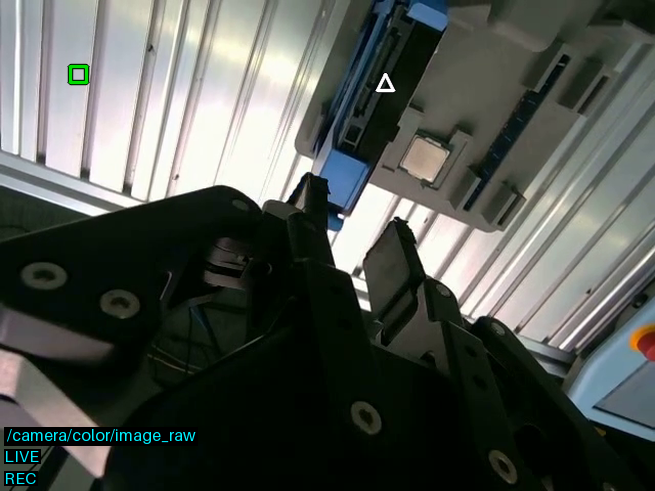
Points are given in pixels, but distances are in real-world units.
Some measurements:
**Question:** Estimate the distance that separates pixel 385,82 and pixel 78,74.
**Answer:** 11.2 in

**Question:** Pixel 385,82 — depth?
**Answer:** 7.3 in

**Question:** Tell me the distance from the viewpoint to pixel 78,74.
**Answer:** 13.2 in

